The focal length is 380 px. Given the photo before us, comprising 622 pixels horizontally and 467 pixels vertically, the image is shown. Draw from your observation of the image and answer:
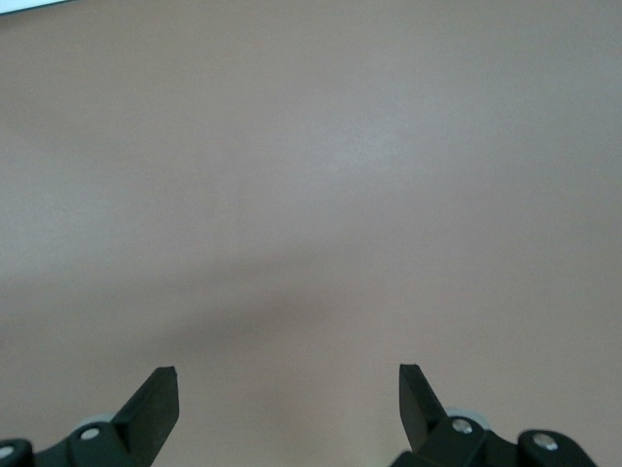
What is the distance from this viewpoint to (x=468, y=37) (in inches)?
23.53

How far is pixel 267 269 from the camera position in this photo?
65.1 cm

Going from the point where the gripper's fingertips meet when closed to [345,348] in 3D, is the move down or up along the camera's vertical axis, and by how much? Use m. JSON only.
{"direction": "down", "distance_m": 0.141}

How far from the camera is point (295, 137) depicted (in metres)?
0.63

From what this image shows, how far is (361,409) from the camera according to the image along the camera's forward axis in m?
0.67

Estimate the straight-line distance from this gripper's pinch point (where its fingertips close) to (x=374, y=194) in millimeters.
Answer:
500

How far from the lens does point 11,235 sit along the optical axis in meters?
0.65

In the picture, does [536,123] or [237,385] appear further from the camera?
[237,385]

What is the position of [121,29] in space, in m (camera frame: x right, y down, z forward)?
(-0.313, -0.336, 0.609)

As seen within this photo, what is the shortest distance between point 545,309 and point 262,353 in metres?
0.50

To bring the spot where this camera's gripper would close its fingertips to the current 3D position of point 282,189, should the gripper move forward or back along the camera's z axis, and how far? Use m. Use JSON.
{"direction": "forward", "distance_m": 0.473}

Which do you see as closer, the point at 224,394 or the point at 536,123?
the point at 536,123

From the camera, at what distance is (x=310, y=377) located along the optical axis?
67.0 centimetres

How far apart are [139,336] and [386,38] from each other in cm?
65.8

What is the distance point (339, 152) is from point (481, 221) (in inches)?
10.47

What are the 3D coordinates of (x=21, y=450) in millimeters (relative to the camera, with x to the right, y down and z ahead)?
(-76, 56, 97)

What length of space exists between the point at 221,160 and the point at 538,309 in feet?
1.98

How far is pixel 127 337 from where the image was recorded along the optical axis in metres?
0.67

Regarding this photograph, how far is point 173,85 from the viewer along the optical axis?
2.025 feet

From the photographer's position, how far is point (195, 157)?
632 mm

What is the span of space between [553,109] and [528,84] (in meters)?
0.06

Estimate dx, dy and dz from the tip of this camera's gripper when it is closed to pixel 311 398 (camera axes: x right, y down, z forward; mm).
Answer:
(7, 233, 509)

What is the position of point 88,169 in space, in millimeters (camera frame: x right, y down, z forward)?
(-383, -111, 637)

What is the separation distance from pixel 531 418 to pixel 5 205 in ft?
3.27
